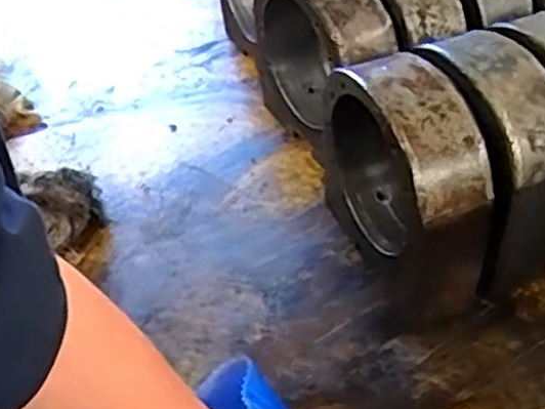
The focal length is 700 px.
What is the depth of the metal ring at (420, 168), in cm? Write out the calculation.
Edges: (399, 53), (399, 258)
Actual size ≈ 21.8 cm
Size in pixels = 258 − 53 = 205 px
Depth = focal length × actual size ÷ size in pixels = 700 × 21.8 ÷ 205 = 74.4 cm
